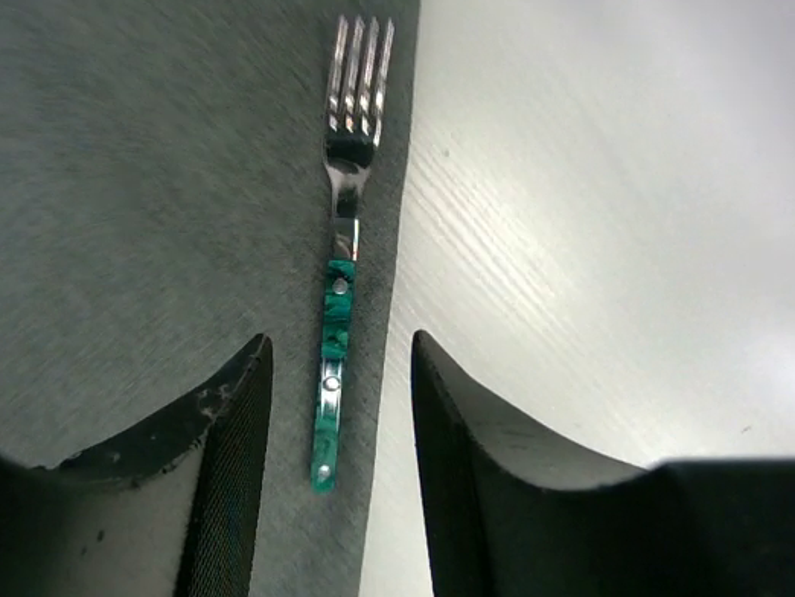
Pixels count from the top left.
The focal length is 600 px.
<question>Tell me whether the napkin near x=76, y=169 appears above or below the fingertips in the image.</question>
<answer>above</answer>
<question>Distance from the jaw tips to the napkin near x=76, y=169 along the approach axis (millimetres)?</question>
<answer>~110 mm</answer>
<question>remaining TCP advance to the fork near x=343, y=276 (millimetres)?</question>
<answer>~85 mm</answer>
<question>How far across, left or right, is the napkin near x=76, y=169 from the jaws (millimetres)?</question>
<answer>111 mm to the left</answer>
